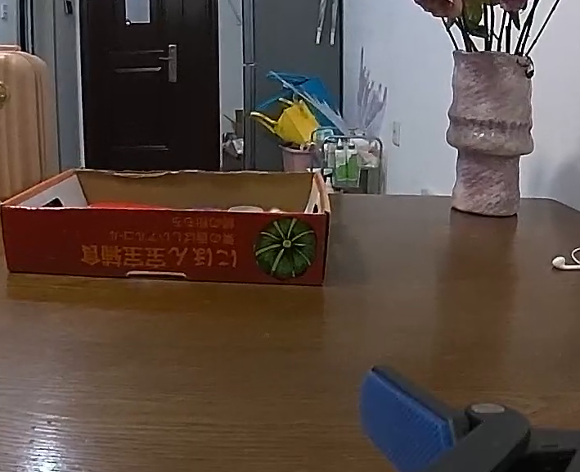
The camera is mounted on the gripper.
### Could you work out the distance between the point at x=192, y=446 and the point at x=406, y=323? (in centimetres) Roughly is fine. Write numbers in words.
Twenty-four centimetres.

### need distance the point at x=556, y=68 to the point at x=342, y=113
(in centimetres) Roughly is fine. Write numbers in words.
Two hundred thirty-seven centimetres.

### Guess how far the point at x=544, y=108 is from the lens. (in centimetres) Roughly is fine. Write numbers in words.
One hundred nine centimetres.

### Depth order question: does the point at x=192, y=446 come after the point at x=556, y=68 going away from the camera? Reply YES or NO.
NO.

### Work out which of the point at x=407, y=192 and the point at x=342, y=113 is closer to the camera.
The point at x=407, y=192.

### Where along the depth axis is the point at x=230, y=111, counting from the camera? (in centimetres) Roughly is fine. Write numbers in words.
Five hundred thirteen centimetres.

